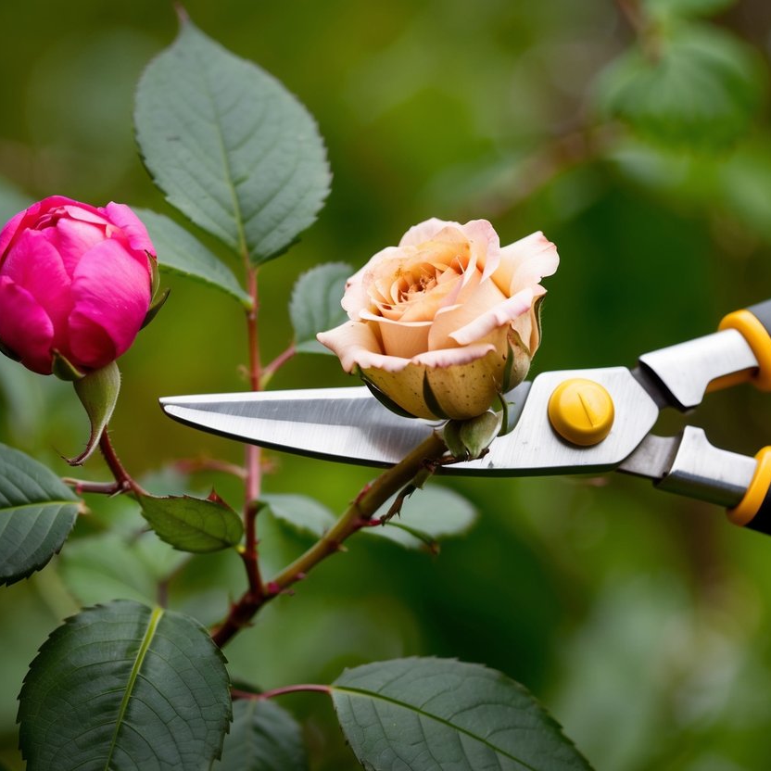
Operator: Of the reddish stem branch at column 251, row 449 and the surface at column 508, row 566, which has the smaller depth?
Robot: The reddish stem branch at column 251, row 449
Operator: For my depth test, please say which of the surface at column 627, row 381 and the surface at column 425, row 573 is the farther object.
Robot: The surface at column 425, row 573
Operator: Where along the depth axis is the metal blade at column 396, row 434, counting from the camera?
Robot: 0.273 m
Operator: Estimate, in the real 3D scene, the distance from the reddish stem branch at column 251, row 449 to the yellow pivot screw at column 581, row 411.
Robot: 0.072 m
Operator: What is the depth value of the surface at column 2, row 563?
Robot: 0.244 m
